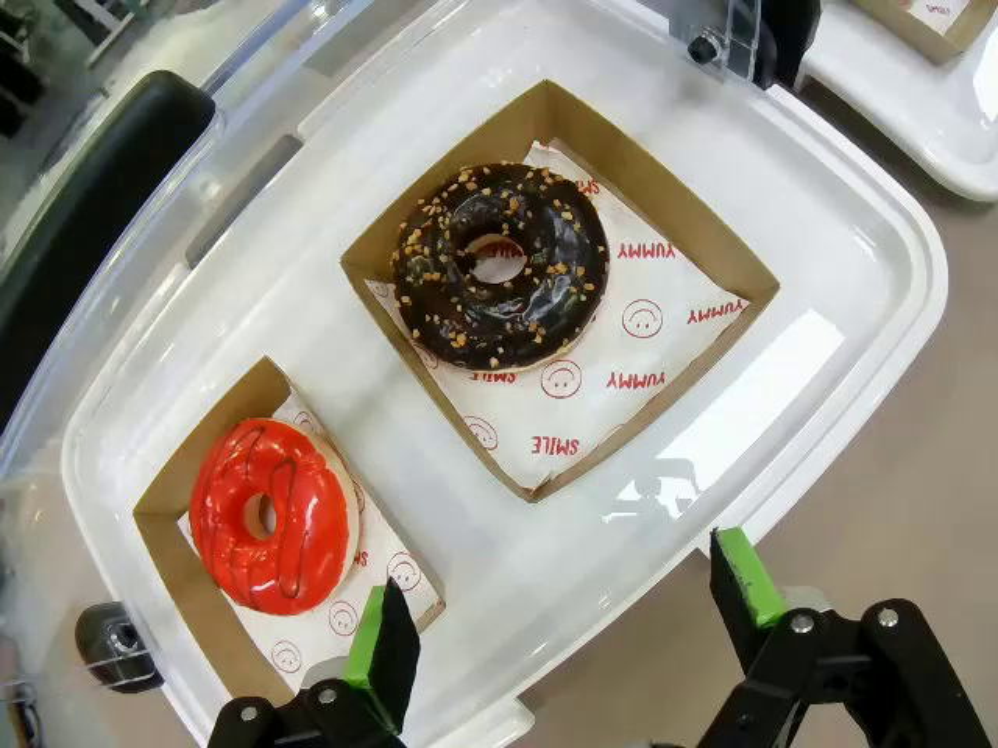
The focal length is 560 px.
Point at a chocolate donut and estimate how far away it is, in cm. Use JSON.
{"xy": [476, 323], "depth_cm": 22.3}
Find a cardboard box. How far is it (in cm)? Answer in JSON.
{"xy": [546, 116], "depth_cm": 24.2}
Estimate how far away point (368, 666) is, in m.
0.106
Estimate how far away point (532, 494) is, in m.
0.229
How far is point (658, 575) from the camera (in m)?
0.200
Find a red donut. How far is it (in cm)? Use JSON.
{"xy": [283, 572], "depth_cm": 23.1}
